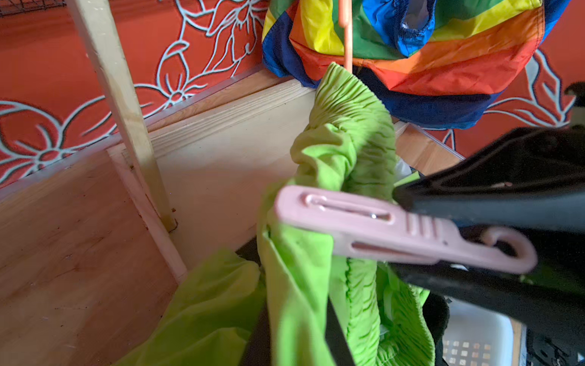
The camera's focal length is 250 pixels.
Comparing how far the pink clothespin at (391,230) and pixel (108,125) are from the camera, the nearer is the pink clothespin at (391,230).
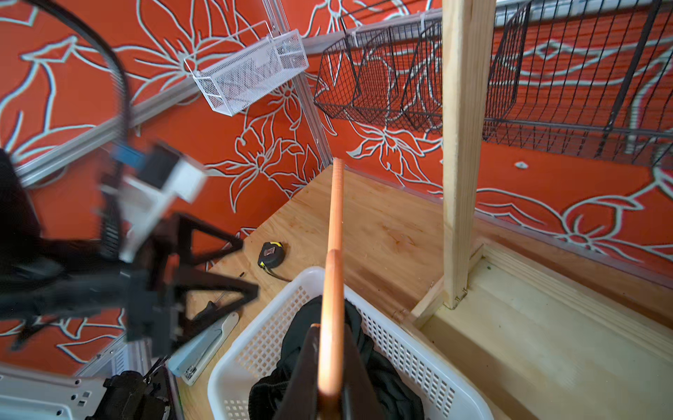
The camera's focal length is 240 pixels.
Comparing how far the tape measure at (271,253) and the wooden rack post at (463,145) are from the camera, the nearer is the wooden rack post.
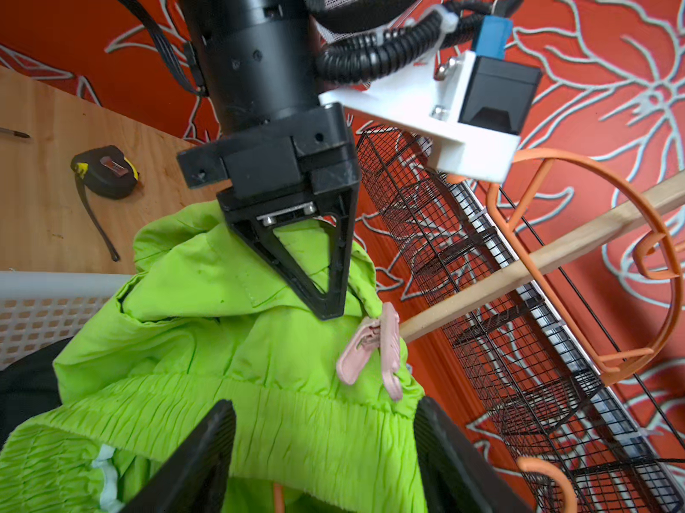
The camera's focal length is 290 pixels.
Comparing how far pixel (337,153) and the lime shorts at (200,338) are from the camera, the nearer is pixel (337,153).
